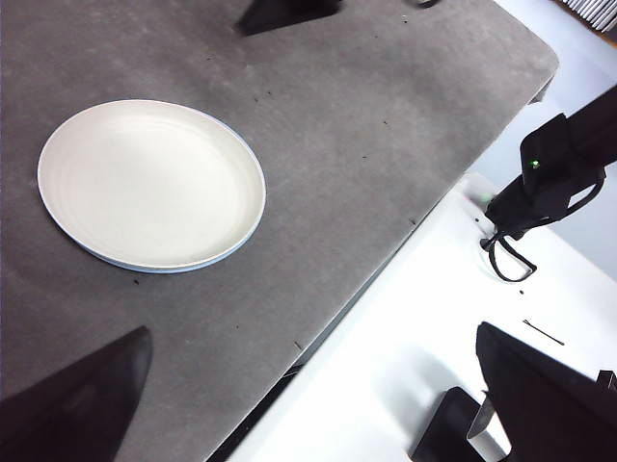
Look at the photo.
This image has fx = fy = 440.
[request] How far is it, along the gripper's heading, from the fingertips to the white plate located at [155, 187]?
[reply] 0.330 m
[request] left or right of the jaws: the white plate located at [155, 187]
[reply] Left
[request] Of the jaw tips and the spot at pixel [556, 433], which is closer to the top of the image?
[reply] The jaw tips
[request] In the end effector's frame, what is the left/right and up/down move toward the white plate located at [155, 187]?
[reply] 0.164 m to the left, then 0.043 m down
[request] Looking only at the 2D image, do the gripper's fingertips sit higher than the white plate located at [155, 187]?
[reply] No
